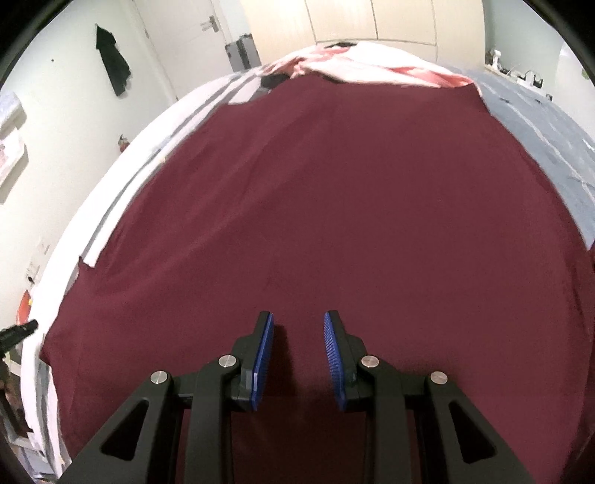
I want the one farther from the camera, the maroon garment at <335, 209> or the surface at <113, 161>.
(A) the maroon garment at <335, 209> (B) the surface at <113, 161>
B
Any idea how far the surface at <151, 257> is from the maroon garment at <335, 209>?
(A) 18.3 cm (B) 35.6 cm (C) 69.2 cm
A
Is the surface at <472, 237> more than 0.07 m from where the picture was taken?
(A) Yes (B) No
A
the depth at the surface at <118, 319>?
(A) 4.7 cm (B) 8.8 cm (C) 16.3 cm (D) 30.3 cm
C
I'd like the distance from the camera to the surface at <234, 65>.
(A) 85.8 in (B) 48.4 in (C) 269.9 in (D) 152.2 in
B
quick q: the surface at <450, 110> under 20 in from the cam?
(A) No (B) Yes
B
